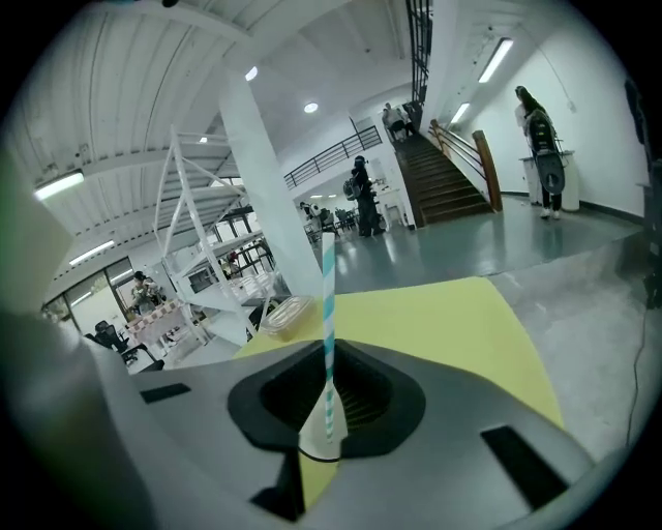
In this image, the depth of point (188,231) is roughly 1.46 metres.
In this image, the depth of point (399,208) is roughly 2.92 metres.
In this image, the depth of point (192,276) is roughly 4.12 metres.
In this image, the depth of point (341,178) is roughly 6.38 metres.
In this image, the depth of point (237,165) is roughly 1.02 metres.
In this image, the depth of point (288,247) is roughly 1.18 metres.
